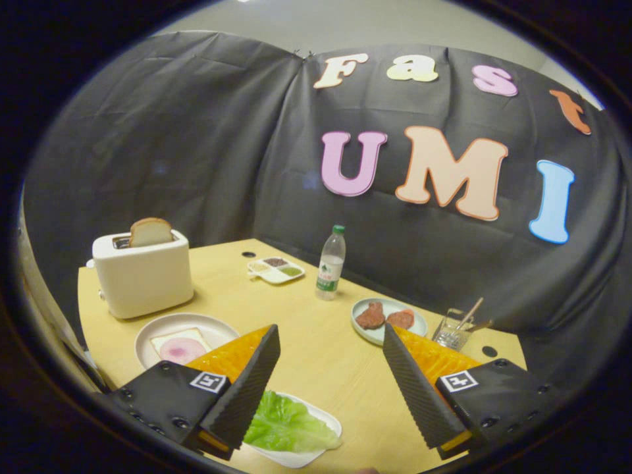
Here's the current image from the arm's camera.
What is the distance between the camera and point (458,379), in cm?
5.4 centimeters.
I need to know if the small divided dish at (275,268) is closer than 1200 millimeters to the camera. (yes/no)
Yes.
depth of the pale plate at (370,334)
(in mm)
434 millimeters.
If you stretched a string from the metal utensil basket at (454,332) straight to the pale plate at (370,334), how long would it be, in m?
0.194 meters.
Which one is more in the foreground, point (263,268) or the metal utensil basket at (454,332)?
The metal utensil basket at (454,332).
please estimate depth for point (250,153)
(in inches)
37.9 inches.
